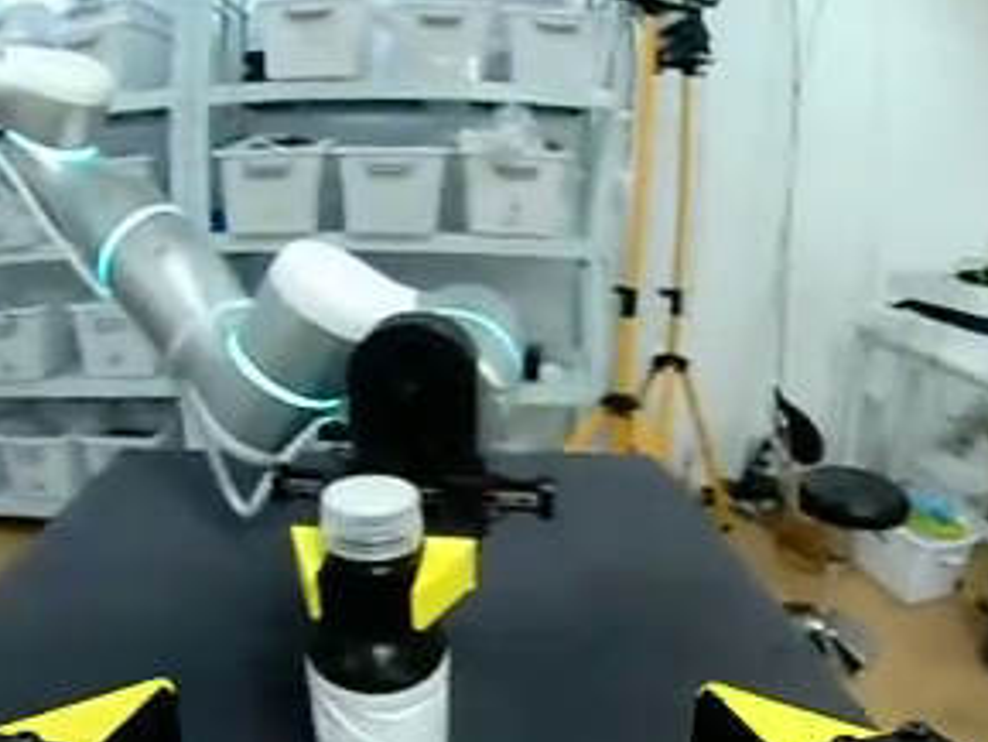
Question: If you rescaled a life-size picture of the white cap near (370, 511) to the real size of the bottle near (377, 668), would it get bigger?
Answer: Yes.

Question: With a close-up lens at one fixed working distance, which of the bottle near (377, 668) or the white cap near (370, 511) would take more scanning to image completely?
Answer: The bottle.

